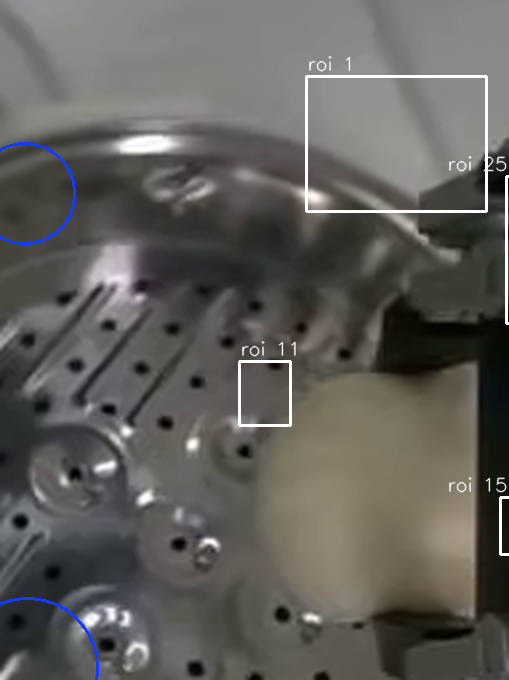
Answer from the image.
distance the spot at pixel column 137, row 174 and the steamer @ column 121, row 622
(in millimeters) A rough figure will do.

Roughly 178 mm.

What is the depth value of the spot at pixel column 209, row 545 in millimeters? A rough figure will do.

Roughly 349 mm.

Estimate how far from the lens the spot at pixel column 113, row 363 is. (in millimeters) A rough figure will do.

Roughly 377 mm.

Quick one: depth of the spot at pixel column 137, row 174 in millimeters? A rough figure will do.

Roughly 367 mm.

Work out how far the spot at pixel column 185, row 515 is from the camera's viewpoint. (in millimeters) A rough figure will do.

Roughly 352 mm.

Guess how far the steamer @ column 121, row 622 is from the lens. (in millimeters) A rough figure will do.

Roughly 327 mm.

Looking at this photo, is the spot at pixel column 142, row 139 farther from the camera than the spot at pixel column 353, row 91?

No.

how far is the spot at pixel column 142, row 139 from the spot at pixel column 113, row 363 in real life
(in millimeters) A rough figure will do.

Roughly 89 mm.

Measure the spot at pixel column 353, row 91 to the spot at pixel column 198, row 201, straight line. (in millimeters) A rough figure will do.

Roughly 335 mm.

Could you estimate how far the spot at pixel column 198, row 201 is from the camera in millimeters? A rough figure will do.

Roughly 383 mm.

